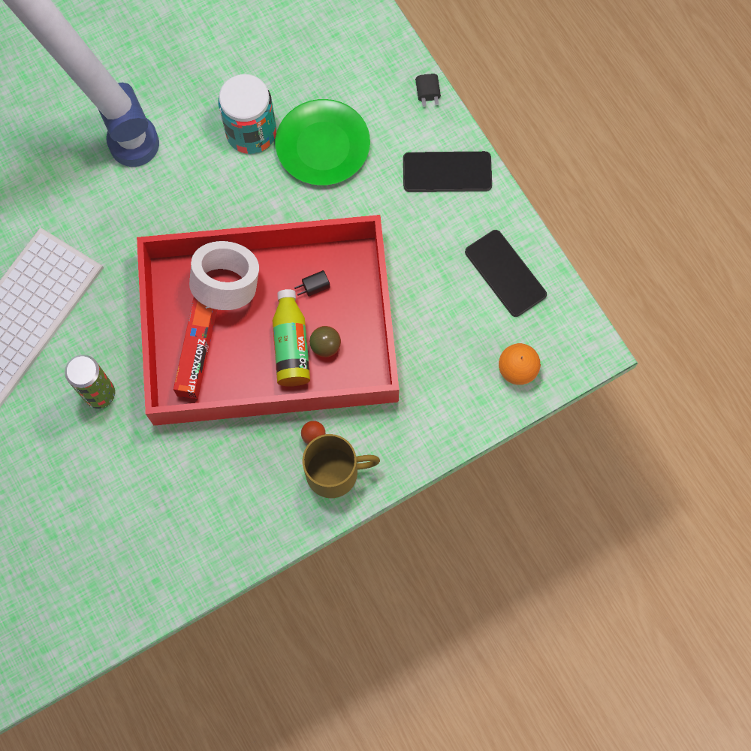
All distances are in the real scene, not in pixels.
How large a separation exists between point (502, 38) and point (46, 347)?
4.749ft

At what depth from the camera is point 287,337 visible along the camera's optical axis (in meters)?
2.076

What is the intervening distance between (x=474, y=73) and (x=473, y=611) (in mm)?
1244

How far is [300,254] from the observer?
7.132 feet

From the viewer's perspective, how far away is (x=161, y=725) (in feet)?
8.536

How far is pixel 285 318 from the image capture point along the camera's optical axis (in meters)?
2.086

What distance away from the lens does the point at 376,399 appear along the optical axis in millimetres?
2077

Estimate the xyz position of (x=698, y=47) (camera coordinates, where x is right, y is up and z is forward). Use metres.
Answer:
(0.759, 0.771, 3.031)

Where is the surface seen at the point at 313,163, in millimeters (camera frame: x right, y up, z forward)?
(-107, 365, 2220)

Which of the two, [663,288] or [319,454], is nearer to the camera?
[319,454]

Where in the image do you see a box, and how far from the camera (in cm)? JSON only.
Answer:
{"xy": [194, 351], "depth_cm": 208.0}

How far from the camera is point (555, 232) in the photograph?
2.901 metres

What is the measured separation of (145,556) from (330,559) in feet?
2.365

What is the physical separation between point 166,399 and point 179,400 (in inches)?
0.82

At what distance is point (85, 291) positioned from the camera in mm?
2157

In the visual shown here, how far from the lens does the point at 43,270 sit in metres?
2.152

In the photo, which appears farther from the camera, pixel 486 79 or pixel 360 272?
pixel 486 79

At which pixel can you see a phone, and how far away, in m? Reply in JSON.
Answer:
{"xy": [505, 272], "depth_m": 2.157}

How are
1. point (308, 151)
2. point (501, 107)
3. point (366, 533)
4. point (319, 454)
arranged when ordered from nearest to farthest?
point (319, 454), point (308, 151), point (366, 533), point (501, 107)
